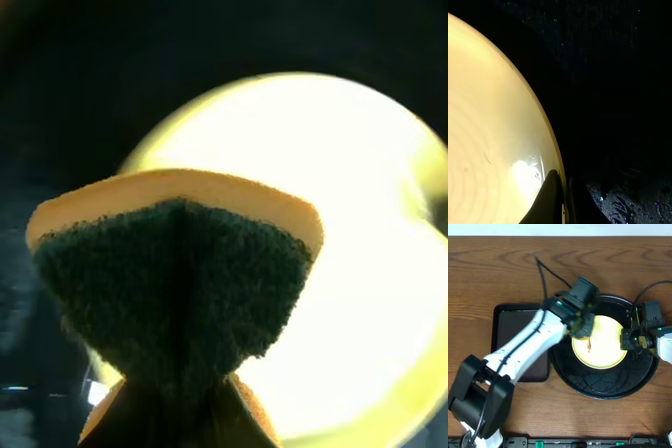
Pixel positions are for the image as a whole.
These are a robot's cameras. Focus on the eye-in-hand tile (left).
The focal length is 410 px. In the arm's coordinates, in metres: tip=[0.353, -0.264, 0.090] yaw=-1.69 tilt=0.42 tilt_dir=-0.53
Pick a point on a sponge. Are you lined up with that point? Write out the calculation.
Sponge: pixel (175, 280)
Going straight down, the gripper lands at: (175, 368)
Offset right in the picture ≈ -0.004 m
Offset up in the picture ≈ 0.026 m
Picture right, in the arm's axes = (cos(yaw), sin(yaw)) = (cos(-1.69), sin(-1.69)) = (-0.119, -0.993)
Picture up, in the arm's axes = (-sin(yaw), cos(yaw)) = (0.993, -0.119)
Move = offset right * picture right + offset up * picture up = -0.004 * (-0.119, -0.993) + 0.026 * (0.993, -0.119) = (0.026, 0.001) m
New position = tip + move = (0.353, -0.264) + (0.026, 0.001) = (0.379, -0.263) m
Length of the move = sqrt(0.026^2 + 0.001^2) = 0.026 m
Lined up (within 0.02 m)? 0.026 >= 0.02, so no
